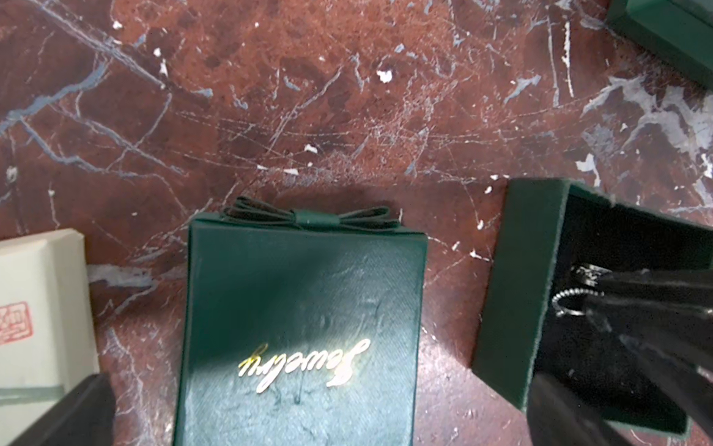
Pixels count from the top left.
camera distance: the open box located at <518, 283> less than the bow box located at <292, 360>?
nope
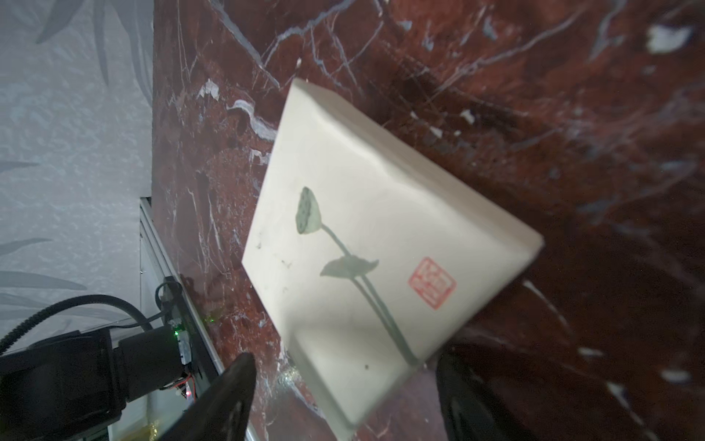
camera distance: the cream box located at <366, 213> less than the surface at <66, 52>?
yep
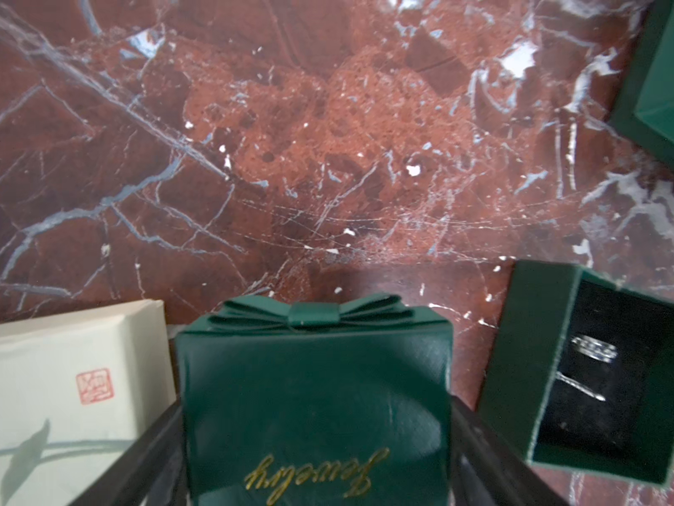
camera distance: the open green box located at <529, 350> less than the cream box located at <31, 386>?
nope
